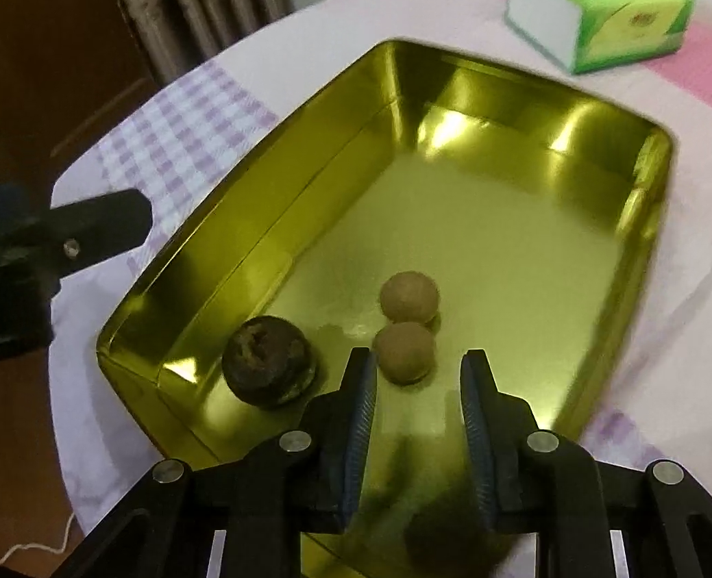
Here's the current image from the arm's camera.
Let me know whether the green tissue box near (599,11) is farther from the camera than 10 centimetres. Write 1 for yes and 0 for no.

1

Depth check: which is nearer the camera, the spot at pixel (691,81) or the spot at pixel (670,157)?

spot at pixel (670,157)

How much distance lies between the green tissue box near (599,11) and the spot at pixel (696,263), point to point? Give it in centimetres. Digits only.

17.7

Q: distance between the spot at pixel (691,81) and the spot at pixel (165,192)? Give it in centimetres. Digits only.

41.3

